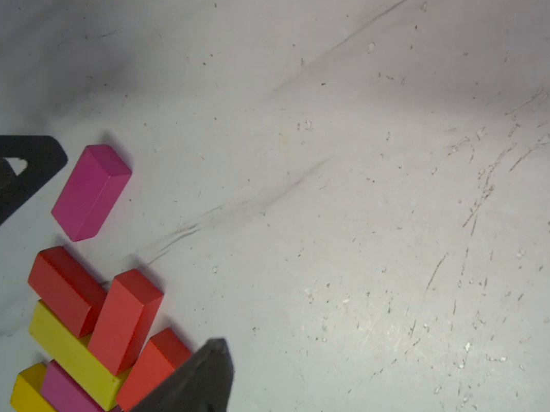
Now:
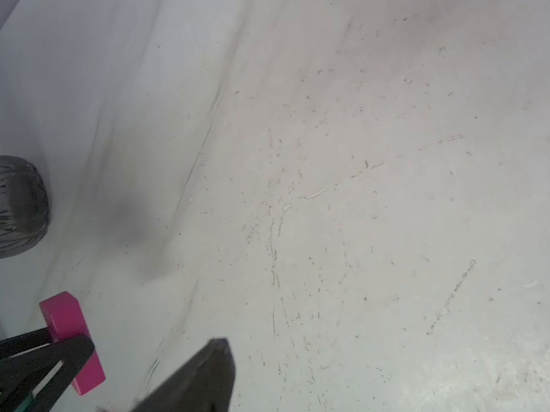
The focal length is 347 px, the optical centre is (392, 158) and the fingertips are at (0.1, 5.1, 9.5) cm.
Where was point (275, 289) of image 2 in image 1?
[463, 233]
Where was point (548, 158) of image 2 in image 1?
out of view
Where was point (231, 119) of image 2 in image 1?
out of view
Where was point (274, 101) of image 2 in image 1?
out of view
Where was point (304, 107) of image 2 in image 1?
out of view
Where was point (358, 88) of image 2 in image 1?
out of view
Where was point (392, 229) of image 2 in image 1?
out of view
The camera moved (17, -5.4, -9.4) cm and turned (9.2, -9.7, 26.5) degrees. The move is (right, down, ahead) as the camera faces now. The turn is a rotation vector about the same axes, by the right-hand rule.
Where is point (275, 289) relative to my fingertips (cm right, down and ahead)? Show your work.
In image 1: (463, 233)
Lens distortion: small
With the camera's turn undone = (463, 233) rotated by (-9.2, 9.7, -26.5) degrees = (572, 239)
Parallax in x = 572 − 275 = 297 px
Pixels from centre = 572 − 392 = 180 px
Depth = (focal length × move right − pixels from centre × move ahead) ÷ parallax = (347 × 17 − 180 × (-9.4)) ÷ 297 = (5899 − (-1692)) ÷ 297 = 7591 ÷ 297 = 25.6 cm
Right of the camera ≈ -8.6 cm
Down from the camera ≈ 9.0 cm
From the fingertips = (right, down, depth) − fingertips = (-8.6, 9.0, 25.6) − (0.1, 5.1, 9.5) = (-8.7, 3.9, 16.1) cm
Is that point where the fingertips would close? no
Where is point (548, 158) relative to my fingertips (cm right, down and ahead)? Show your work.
In image 1: out of view, so can't triangulate
Depth by eye ≈ 17.6 cm
Right of the camera = (x − centre x) × depth ÷ focal length = (548 − 392) × 17.6 ÷ 347 = 7.9 cm
Down from the camera = (y − centre y) × depth ÷ focal length = (158 − 158) × 17.6 ÷ 347 = 0.0 cm
From the fingertips = (right, down, depth) − fingertips = (7.9, 0.0, 17.6) − (0.1, 5.1, 9.5) = (7.8, -5.1, 8.1) cm
Is that point where the fingertips would close? no
